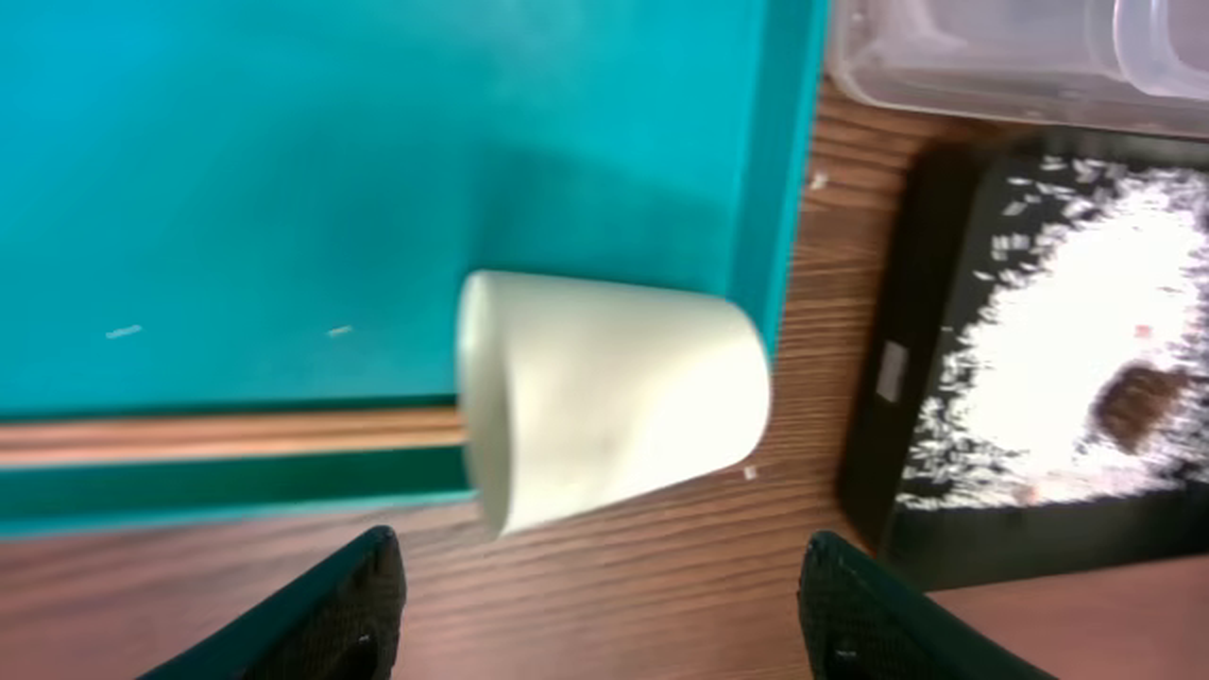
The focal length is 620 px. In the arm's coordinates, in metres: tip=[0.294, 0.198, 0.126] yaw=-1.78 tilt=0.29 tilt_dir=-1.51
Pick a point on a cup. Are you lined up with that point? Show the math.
Cup: at (614, 380)
Where the gripper would land: (526, 385)
Offset right in the image: about 0.024 m
Offset up in the image: about -0.002 m
Image right, in the arm's axes = (cos(yaw), sin(yaw)) = (cos(-1.78), sin(-1.78)) = (-0.208, -0.978)
Image up, in the arm's axes = (-sin(yaw), cos(yaw)) = (0.978, -0.208)
Move = offset right * image right + offset up * image up = 0.024 * (-0.208, -0.978) + (-0.002) * (0.978, -0.208) = (-0.007, -0.023) m
Goal = tip + move = (0.294, 0.198) + (-0.007, -0.023) = (0.287, 0.175) m
Length of the move = sqrt((-0.007)^2 + (-0.023)^2) = 0.024 m
Lined up (within 0.02 m)? 0.024 >= 0.02, so no
